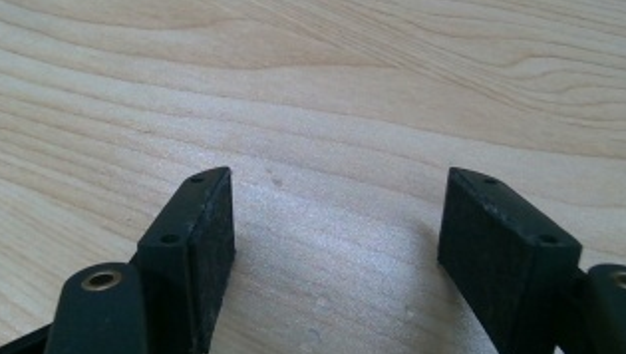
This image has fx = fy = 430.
Please report the distance between the lens and the surface at (358, 319). Give it in centimetres.
10
Of the surface at (54, 209) and the surface at (199, 333), which sits deeper in the scene?
surface at (54, 209)
What's the distance from my viewpoint to the surface at (311, 56) in centimetres?
14
Give me the range from the camera to the surface at (575, 36). Give it in centimetres.
15
For this photo, is the surface at (94, 130) or the surface at (493, 189) closer to the camera?
surface at (493, 189)
Length of the straight line joining the surface at (94, 130) and the surface at (358, 319) in centimetres?
9
Give me the direct distance from the surface at (311, 56) to the surface at (54, 209). Give it in centimetres.
9
